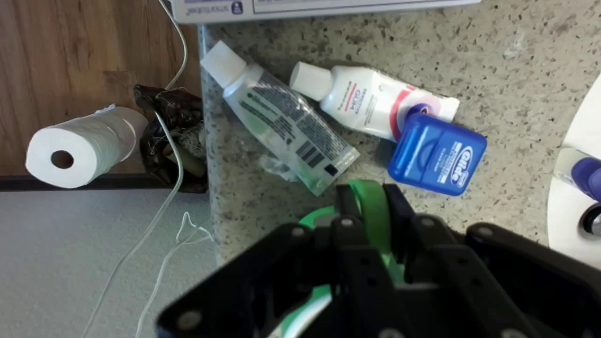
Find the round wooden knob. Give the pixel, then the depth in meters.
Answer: I can't tell, because I don't see any round wooden knob.
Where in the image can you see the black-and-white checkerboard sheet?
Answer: There isn't a black-and-white checkerboard sheet in this view.
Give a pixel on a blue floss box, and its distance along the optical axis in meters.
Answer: [439, 155], 0.19 m
